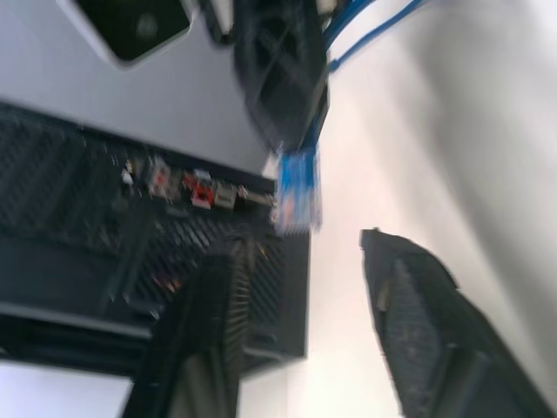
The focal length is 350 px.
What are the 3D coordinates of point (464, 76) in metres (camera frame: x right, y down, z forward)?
(0.107, -0.077, 0.194)

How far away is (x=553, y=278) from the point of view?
120 millimetres

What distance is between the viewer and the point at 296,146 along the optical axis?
0.096 meters

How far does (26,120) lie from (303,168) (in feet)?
1.153

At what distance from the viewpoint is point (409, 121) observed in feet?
0.786

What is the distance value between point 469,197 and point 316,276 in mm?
188

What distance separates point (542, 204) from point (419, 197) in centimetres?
7.7

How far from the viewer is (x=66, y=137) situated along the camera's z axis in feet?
1.090

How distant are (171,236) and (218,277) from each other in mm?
253

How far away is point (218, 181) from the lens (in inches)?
14.35

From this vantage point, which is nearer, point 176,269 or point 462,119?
point 462,119

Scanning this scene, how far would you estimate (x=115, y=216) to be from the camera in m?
0.303

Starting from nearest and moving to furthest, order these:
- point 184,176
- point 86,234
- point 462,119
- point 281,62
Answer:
point 281,62 → point 462,119 → point 86,234 → point 184,176

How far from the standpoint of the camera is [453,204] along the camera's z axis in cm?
17.5

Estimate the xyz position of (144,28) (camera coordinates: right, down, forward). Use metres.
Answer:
(-0.049, -0.067, 0.125)

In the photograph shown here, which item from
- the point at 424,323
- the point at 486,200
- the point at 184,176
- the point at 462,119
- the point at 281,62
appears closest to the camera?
the point at 424,323

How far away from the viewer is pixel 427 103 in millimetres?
223

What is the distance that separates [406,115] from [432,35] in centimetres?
5.8

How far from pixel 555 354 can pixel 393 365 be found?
76mm

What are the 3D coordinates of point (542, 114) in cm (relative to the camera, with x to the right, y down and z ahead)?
(11.0, -4.0, 14.0)

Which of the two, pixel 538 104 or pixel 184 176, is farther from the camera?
pixel 184 176

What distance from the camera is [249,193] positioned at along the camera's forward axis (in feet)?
1.216

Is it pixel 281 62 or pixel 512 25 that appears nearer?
pixel 281 62
